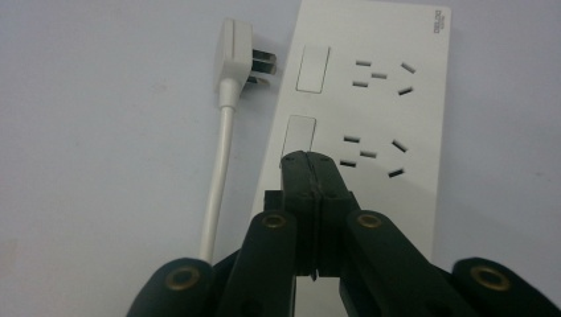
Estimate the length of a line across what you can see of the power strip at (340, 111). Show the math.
True size ≈ 8.3 cm
Endpoints: (280, 98), (441, 133)
Size in pixels = sqrt((441 - 280)^2 + (133 - 98)^2) = 165 px
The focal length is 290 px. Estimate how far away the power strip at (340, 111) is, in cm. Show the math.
Depth = focal length * true size / size in pixels = 290 * 8.3 / 165 = 14.6 cm
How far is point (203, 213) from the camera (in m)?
0.17
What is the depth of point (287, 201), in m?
0.08
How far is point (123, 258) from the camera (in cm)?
16.8
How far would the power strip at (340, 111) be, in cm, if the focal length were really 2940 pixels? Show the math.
Depth = focal length * true size / size in pixels = 2940 * 8.3 / 165 = 147.9 cm
